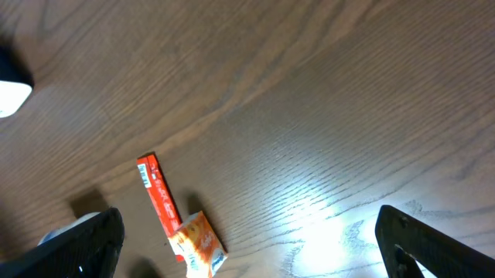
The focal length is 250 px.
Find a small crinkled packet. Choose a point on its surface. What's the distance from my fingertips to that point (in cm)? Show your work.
Where the fingertips would meet: at (244, 230), depth: about 9.5 cm
Small crinkled packet: at (195, 242), depth: about 29.6 cm
Ahead = object depth - fingertip depth = 29.6 - 9.5 = 20.1 cm
Right of the fingertips: about -5.9 cm
Down from the fingertips: about 9.0 cm
Distance = sqrt(ahead^2 + right^2 + down^2) = sqrt(20.1^2 + (-5.9)^2 + 9.0^2) = 22.8 cm
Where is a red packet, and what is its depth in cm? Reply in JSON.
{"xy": [148, 166], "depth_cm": 33.8}
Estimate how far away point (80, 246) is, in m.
0.072
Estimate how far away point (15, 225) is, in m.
0.467
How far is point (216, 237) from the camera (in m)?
0.336
